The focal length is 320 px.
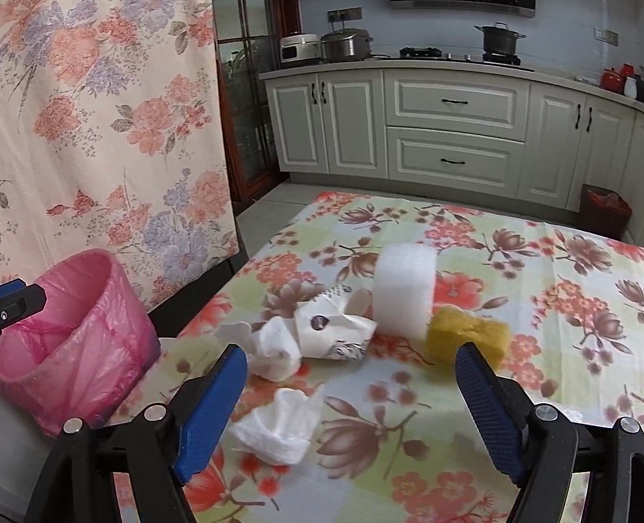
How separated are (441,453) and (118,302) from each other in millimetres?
338

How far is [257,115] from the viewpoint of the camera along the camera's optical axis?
6.715ft

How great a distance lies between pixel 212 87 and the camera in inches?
23.33

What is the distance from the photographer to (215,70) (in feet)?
1.904

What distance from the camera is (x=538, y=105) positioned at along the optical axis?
1.086 metres

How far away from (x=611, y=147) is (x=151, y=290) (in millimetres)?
1870

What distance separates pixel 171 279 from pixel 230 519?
1.773 feet

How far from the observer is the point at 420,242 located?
39.1 cm

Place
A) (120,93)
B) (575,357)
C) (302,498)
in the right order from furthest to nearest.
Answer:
(120,93) > (575,357) > (302,498)

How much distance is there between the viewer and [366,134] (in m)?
1.640

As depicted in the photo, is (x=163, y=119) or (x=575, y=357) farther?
(x=163, y=119)

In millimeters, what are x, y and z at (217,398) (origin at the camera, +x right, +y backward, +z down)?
(-34, -90, 43)

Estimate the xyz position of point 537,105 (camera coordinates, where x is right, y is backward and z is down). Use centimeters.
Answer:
(98.1, -109.0, -74.1)

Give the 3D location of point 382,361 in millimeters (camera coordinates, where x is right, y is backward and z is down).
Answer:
(51, -261, 87)

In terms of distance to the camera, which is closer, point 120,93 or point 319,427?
point 319,427

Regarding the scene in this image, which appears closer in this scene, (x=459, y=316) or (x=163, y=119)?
(x=459, y=316)

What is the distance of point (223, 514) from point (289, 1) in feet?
8.567

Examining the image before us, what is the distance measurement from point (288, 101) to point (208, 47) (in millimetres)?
1294

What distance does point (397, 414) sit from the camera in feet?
0.720

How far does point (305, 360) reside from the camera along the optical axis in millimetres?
276

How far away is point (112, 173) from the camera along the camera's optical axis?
455mm

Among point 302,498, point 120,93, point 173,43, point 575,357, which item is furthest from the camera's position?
point 173,43

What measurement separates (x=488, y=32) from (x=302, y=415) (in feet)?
6.037
